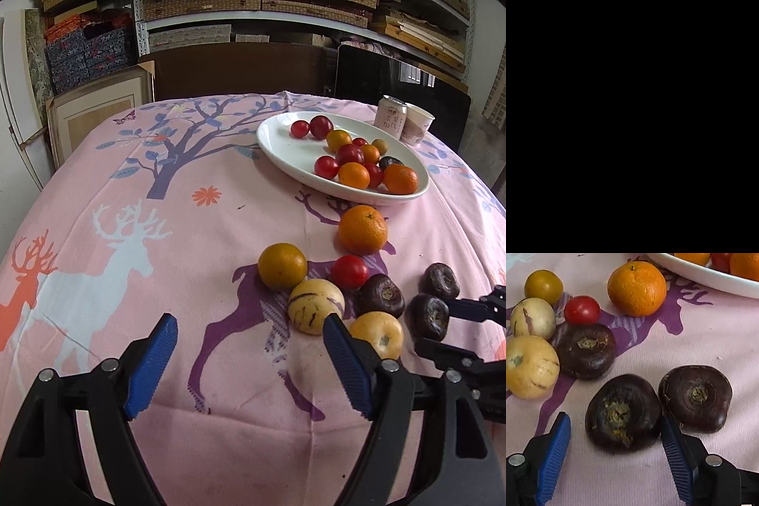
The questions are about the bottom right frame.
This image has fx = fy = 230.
In this picture, how far from the camera is the tomato at (581, 310)? Use millimetres. Digits only. 163
What width must the gripper clear to close on the tomato at (581, 310)? Use millimetres. Digits only. 28
